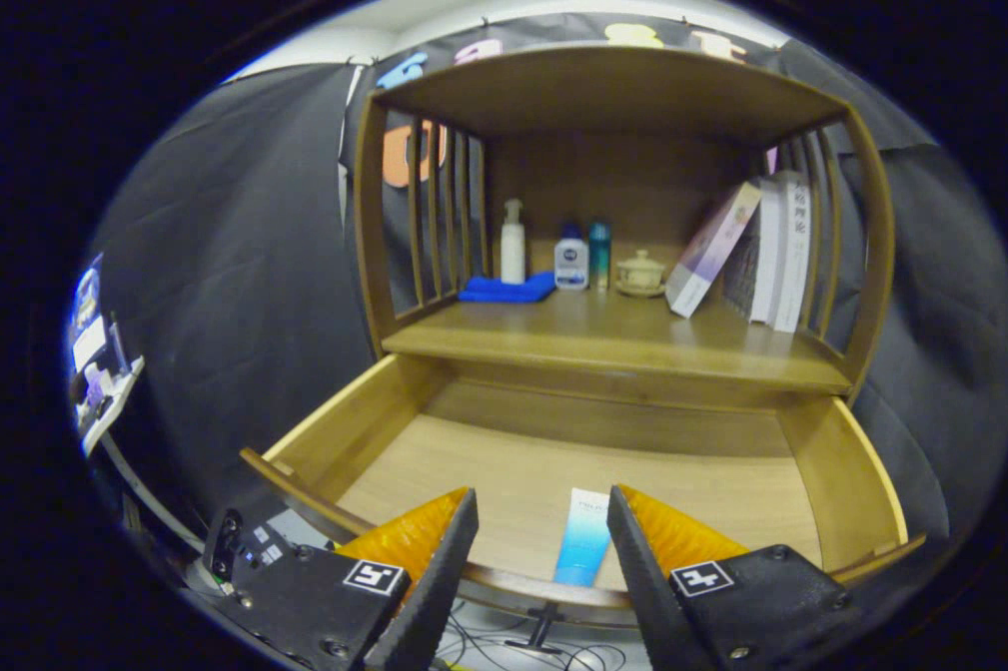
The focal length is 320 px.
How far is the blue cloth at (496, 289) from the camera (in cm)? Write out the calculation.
Real span ≈ 16.4 cm
Edge pixels: (459, 292), (554, 286)
Span in the image = √((554 - 459)² + (292 - 286)²) = 95 px
Depth = focal length · real span / span in the image = 320 · 16.4 / 95 = 55.2 cm
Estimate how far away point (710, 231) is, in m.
0.38
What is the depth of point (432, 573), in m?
0.07
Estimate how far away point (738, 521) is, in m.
0.22
